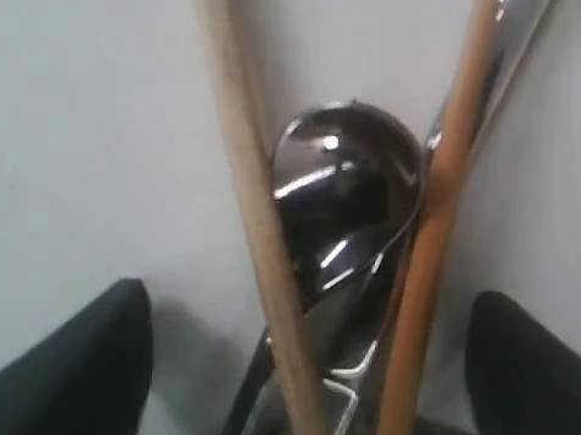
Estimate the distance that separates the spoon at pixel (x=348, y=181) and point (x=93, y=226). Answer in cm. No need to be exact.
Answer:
It's about 6 cm.
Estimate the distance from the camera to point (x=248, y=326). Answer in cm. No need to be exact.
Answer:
Estimated at 13 cm.
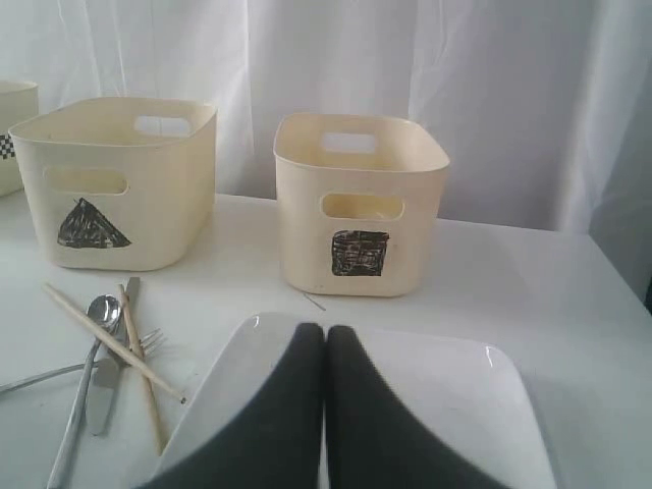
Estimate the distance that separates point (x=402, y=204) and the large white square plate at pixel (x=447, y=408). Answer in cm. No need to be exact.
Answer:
It's about 19 cm.
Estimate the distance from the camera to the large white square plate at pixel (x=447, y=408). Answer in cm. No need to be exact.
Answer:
Estimated at 40 cm.
